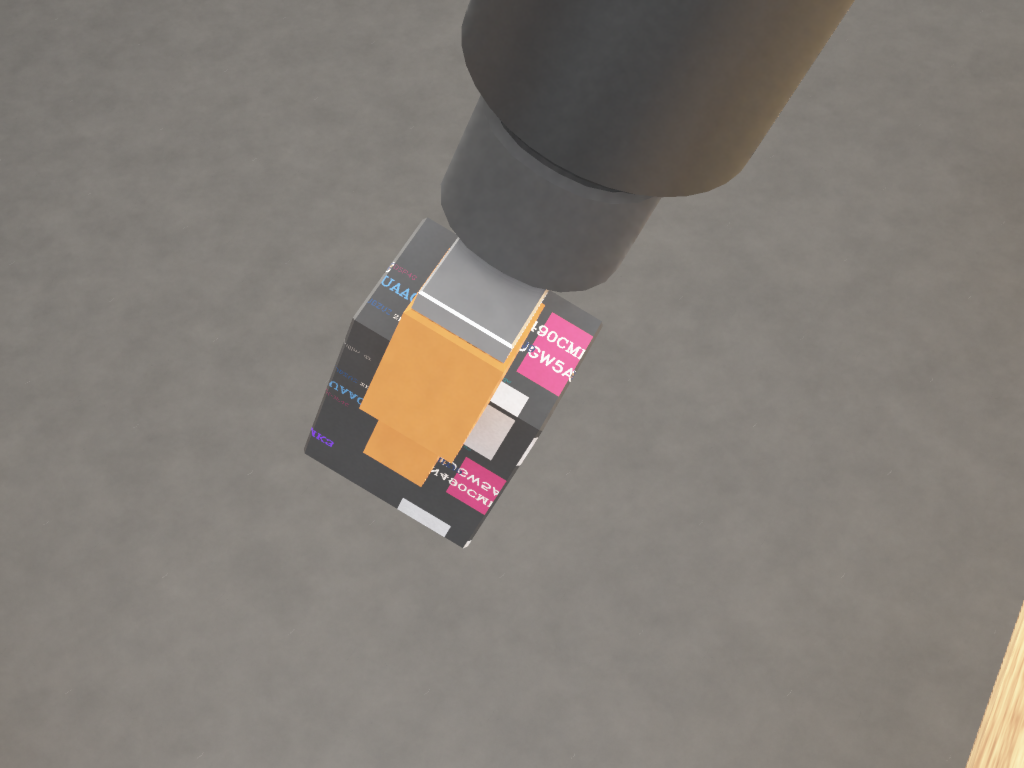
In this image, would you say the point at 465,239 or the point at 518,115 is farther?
the point at 465,239

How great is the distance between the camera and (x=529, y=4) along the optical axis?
0.277m

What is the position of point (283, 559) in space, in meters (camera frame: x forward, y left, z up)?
(1.619, 0.243, -0.186)

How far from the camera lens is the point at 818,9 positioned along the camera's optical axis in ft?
0.872

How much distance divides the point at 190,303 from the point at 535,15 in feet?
5.491

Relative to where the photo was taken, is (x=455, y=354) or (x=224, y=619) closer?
(x=455, y=354)

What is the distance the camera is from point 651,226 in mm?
1987

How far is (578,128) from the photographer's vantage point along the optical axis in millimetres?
284

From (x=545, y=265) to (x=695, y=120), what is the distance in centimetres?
4.8

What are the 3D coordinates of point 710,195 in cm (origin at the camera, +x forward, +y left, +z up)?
(202.9, -26.4, 25.1)

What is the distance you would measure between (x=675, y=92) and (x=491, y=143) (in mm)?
42

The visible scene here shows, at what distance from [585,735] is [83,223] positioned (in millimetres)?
1004

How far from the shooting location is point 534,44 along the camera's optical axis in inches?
11.01

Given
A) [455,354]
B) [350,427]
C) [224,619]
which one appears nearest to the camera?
[455,354]

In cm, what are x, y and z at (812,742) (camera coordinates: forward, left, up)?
(145.4, -28.7, -34.2)

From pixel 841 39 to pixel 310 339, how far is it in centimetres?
96.9

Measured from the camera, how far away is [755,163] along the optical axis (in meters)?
2.074

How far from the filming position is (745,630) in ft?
5.068

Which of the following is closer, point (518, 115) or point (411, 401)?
point (518, 115)

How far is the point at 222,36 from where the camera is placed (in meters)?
2.315

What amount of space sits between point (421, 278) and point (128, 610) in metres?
1.289

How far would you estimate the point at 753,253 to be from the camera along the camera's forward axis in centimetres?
194.6

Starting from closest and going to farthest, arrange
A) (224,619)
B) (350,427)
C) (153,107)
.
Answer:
(350,427) < (224,619) < (153,107)
